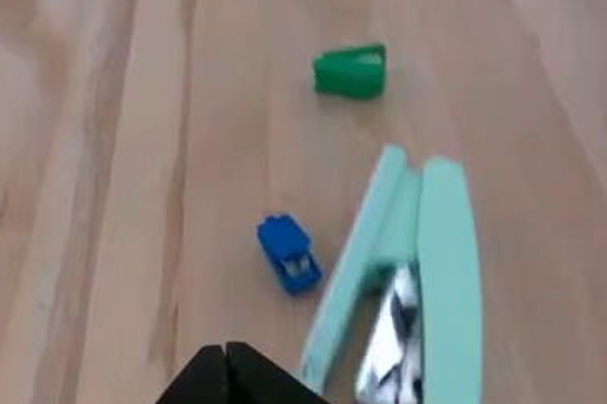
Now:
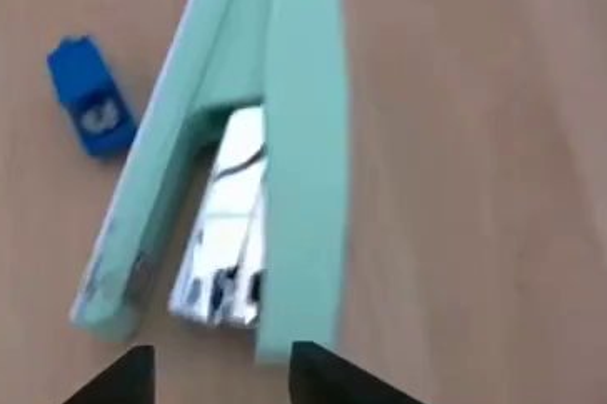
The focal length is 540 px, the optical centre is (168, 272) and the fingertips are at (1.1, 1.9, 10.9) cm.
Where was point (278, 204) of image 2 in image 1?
[431, 332]
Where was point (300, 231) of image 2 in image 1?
[449, 349]
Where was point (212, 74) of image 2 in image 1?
[381, 241]
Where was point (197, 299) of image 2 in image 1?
[375, 391]
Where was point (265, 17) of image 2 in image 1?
[417, 207]
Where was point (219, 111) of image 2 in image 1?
[384, 266]
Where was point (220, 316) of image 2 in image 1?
out of view
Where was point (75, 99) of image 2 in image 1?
[281, 255]
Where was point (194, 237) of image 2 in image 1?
[370, 350]
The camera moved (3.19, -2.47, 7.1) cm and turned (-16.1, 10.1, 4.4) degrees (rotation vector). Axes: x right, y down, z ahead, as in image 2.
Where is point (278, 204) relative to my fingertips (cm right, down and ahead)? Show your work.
Same point in image 1: (431, 332)
Lens distortion: too large to triangulate
Depth by eye ≈ 13.1 cm
Right of the camera = (x - centre x) × depth / focal length = (278 - 168) × 13.1 / 540 = 2.7 cm
Down from the camera = (y - centre y) × depth / focal length = (204 - 272) × 13.1 / 540 = -1.6 cm
Offset = (right, down, depth) - fingertips = (2.7, -1.6, 13.1) - (1.1, 1.9, 10.9) = (1.6, -3.5, 2.2) cm
Between the fingers? no
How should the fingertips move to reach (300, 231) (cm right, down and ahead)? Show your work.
Same point in image 1: (449, 349)
Lens distortion: small
Corrected for the turn = (449, 349) rotated by (16.1, -10.1, -4.4) degrees = (337, 179)
Parallax in y = 179 - 231 = -52 px
Pixels from centre = 179 - 272 = -93 px
Depth = (focal length × move down - pixels from centre × move ahead) / parallax = (540 × (-2.47) - (-93) × 7.1) / (-52) = (-1333.8 - (-660.3)) / (-52) = -673.5 / (-52) = 13.0 cm
Right of the camera = (x - centre x) × depth / focal length = (300 - 168) × 13.0 / 540 = 3.2 cm
Down from the camera = (y - centre y) × depth / focal length = (231 - 272) × 13.0 / 540 = -1.0 cm
Offset = (right, down, depth) - fingertips = (3.2, -1.0, 13.0) - (1.1, 1.9, 10.9) = (2.1, -2.9, 2.1) cm
Between the fingers? no
